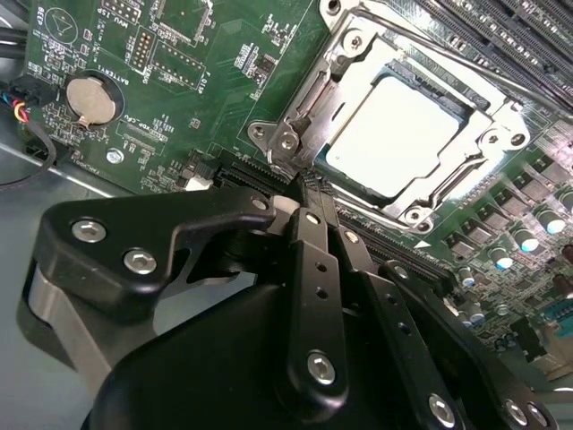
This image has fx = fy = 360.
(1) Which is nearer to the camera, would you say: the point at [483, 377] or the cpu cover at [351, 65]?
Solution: point at [483, 377]
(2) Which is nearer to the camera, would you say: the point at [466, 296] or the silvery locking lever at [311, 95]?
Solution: silvery locking lever at [311, 95]
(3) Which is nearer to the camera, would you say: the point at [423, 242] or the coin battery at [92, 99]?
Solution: coin battery at [92, 99]
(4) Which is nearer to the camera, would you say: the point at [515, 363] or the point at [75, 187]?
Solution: point at [75, 187]
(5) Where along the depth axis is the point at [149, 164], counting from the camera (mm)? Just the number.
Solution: 168
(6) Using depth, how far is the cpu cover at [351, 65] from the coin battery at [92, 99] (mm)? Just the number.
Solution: 104
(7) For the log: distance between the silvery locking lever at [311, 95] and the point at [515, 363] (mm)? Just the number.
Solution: 207
